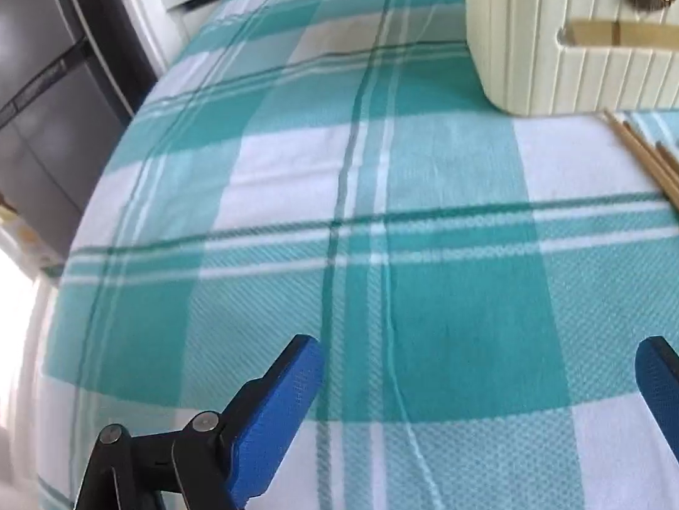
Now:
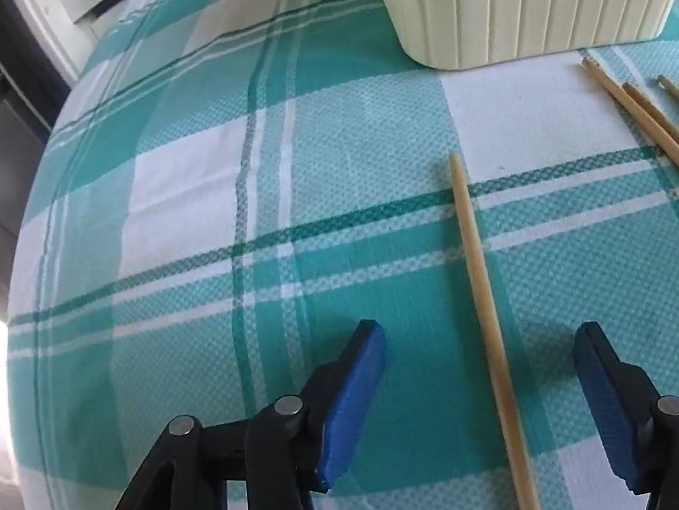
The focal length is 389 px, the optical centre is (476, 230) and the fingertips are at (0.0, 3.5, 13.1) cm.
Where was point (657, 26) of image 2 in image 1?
out of view
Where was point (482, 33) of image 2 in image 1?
[549, 90]
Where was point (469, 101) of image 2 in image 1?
[534, 141]
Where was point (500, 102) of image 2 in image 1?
[558, 145]
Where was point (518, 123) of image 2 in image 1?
[570, 162]
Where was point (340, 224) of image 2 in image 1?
[425, 216]
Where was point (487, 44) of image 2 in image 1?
[552, 99]
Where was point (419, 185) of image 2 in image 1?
[490, 197]
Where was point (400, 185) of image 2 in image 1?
[475, 196]
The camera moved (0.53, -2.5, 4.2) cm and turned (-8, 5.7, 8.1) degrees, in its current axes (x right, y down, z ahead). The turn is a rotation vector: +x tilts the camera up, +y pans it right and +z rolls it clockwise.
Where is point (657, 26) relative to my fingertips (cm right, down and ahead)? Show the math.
Match in image 1: out of view, so can't triangulate
Estimated depth: about 18.3 cm
Right of the camera: about 10.3 cm
Down from the camera: about -11.6 cm
Offset = (right, down, depth) - fingertips = (10.3, -11.6, 18.3) - (0.0, 3.5, 13.1) = (10.3, -15.1, 5.2) cm
Would closing now pinch that exact spot? no
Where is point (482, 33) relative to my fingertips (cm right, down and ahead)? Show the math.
Match in image 1: (549, 90)
Lens distortion: too large to triangulate
Estimated depth: about 15.8 cm
Right of the camera: about 0.2 cm
Down from the camera: about -8.8 cm
Offset = (right, down, depth) - fingertips = (0.2, -8.8, 15.8) - (0.0, 3.5, 13.1) = (0.2, -12.3, 2.7) cm
Would closing now pinch that exact spot? no
